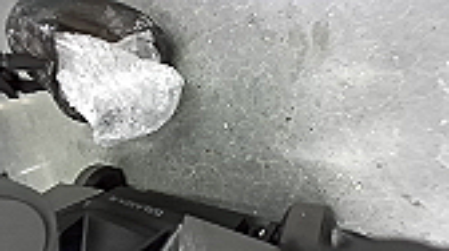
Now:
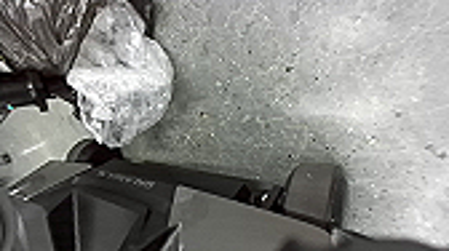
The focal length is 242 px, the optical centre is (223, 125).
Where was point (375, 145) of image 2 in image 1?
[360, 191]
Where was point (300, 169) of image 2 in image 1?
[295, 209]
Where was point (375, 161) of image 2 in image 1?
[361, 205]
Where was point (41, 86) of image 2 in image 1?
moved
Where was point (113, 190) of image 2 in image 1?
[124, 216]
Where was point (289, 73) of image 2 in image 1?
[288, 122]
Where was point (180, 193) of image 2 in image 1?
[188, 222]
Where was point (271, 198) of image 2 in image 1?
[268, 233]
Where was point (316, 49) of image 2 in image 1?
[311, 105]
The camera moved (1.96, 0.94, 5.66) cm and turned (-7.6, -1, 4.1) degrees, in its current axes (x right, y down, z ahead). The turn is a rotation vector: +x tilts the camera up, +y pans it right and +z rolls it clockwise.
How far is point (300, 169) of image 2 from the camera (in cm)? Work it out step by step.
Same point in image 1: (295, 209)
Lens distortion: small
With the camera's turn undone = (295, 209) rotated by (7.6, 1, -4.1) degrees = (302, 170)
Shift in x = 302 - 300 = 2 px, too small to triangulate
Depth by eye ~ 34.1 cm
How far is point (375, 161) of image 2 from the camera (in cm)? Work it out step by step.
Same point in image 1: (361, 205)
Lens distortion: small
With the camera's turn undone = (361, 205) rotated by (7.6, 1, -4.1) degrees = (366, 161)
Shift in x = 366 - 375 = -9 px, too small to triangulate
Depth by eye ~ 34.8 cm
